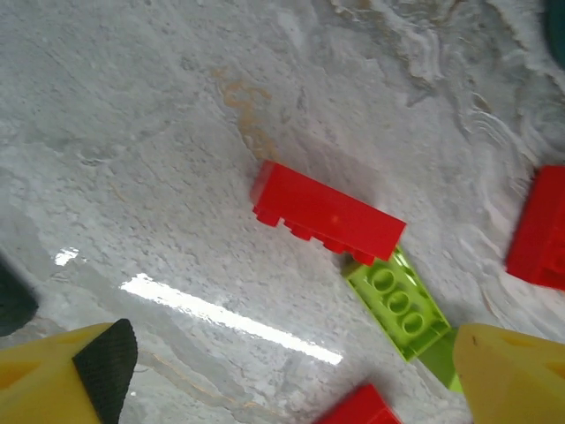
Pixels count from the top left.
> If I tell the robot to shift its gripper rightward in the camera frame, will that help it reach the lime brick at (402, 305)?
Yes.
> If a tool sits on the left side of the lime brick at (402, 305) in the camera's view and pushes it sideways, will the lime brick at (402, 305) move away from the gripper?
Yes.
